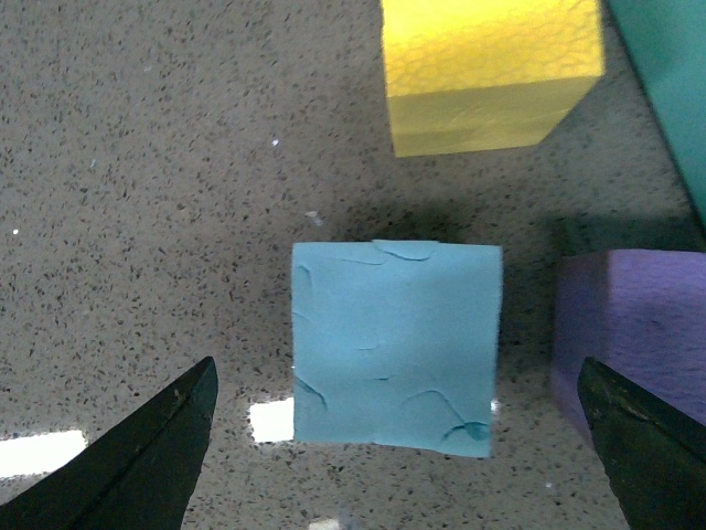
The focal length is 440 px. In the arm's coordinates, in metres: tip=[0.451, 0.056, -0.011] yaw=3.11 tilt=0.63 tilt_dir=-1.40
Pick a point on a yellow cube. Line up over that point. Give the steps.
Yellow cube: pixel (491, 73)
Going straight down, the gripper lands at: (393, 358)
Gap right in the image ≈ 0.027 m
Gap up in the image ≈ 0.077 m
Image right, in the arm's axes = (cos(yaw), sin(yaw)) = (cos(3.11), sin(3.11)) = (-1.000, 0.032)
Image up, in the arm's axes = (-sin(yaw), cos(yaw)) = (-0.032, -1.000)
Move = gap right × image right + gap up × image up = 0.027 × (-1.000, 0.032) + 0.077 × (-0.032, -1.000) = (-0.029, -0.076) m
Target = tip + move = (0.451, 0.056) + (-0.029, -0.076) = (0.422, -0.020) m
Length of the move = √((-0.029)² + (-0.076)²) = 0.081 m
Lined up already (within 0.02 m)? 0.081 ≥ 0.02, so no
